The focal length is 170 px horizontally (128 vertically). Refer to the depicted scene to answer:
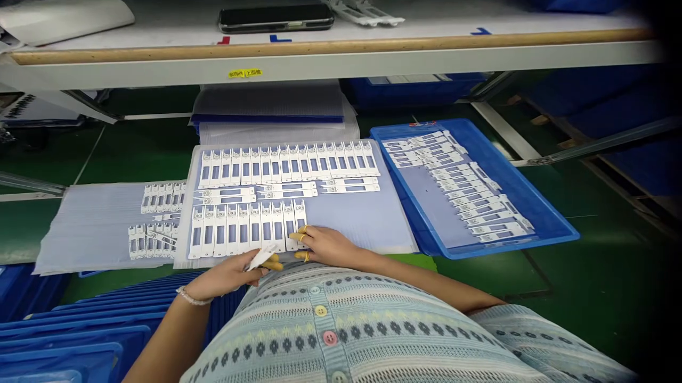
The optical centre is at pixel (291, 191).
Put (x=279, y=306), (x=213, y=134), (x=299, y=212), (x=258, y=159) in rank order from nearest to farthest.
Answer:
(x=279, y=306) < (x=299, y=212) < (x=258, y=159) < (x=213, y=134)

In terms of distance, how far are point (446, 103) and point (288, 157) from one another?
1023 millimetres

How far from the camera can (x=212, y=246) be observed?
14.13 inches

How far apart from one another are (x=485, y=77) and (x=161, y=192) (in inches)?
60.59

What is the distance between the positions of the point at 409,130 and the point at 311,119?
0.380m

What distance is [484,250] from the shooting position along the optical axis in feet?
1.376

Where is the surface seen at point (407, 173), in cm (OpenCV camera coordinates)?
(40.3, -8.2, 57.7)

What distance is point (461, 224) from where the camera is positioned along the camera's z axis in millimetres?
504

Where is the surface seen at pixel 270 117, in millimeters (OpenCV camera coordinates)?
(-67, -324, 549)

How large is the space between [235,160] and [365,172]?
0.339m

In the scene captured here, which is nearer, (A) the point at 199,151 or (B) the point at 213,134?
(A) the point at 199,151

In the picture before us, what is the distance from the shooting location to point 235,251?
1.156 ft

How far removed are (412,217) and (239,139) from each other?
600 millimetres

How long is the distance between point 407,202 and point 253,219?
0.436 metres

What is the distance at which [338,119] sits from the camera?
1.812ft

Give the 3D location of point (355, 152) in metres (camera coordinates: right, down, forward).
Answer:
(0.176, -0.140, 0.452)

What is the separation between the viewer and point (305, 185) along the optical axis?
41.1cm

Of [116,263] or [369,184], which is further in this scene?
[116,263]

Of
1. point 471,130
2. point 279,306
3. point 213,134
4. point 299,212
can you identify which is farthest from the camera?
point 471,130

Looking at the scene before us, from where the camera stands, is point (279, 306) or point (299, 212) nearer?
point (279, 306)

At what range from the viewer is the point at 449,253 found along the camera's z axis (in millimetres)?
403

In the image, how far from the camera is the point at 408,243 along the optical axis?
1.209 feet

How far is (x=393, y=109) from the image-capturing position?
887mm
